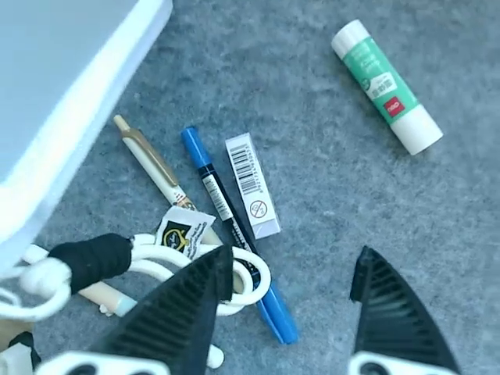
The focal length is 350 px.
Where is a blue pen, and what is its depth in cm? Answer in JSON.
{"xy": [233, 234], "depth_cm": 21.1}
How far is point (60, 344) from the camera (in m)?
0.226
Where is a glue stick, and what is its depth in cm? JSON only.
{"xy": [386, 87], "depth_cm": 19.8}
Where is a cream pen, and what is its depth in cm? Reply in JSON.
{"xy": [155, 168], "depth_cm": 21.6}
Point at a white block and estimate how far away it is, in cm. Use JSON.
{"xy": [251, 185], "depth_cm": 20.3}
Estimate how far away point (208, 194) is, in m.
0.220
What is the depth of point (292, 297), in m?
0.216
